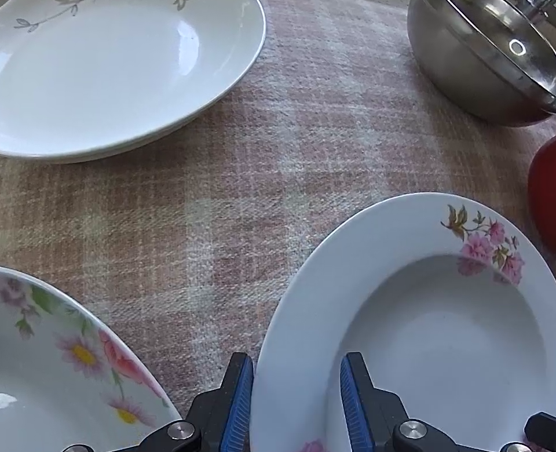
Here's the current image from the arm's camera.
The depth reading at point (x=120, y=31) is 7 inches.
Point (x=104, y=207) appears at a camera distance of 6 inches.
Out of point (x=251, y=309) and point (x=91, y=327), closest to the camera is point (x=91, y=327).
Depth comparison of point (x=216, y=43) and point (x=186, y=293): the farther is point (x=216, y=43).
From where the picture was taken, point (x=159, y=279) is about 6 inches away.
